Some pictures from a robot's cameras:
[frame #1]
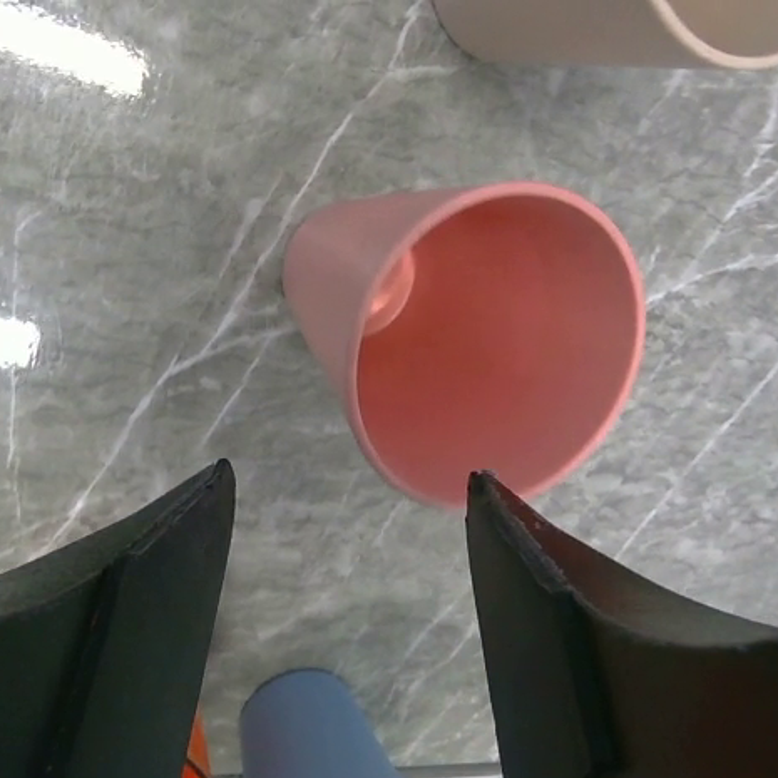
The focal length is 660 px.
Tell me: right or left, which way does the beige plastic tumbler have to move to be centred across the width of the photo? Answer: left
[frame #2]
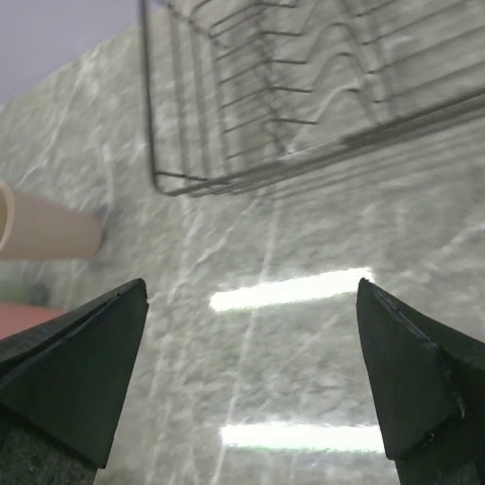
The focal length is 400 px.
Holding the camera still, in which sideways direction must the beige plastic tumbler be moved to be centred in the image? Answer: right
